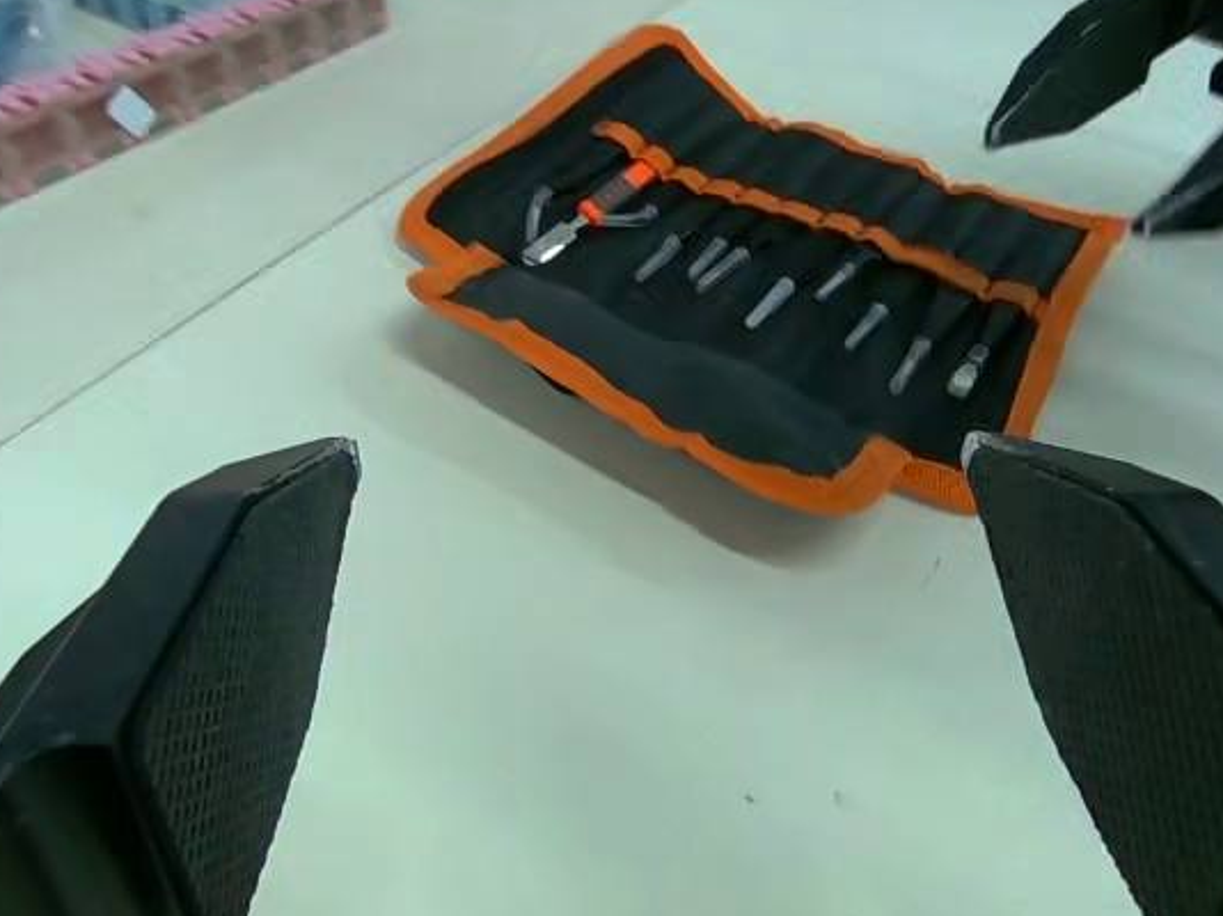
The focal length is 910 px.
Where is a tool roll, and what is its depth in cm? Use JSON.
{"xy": [805, 310], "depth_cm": 28.5}
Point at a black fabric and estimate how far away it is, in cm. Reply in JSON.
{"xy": [788, 360], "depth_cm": 26.7}
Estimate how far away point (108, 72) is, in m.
0.344
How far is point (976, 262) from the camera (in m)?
0.312
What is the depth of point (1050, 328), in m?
0.286
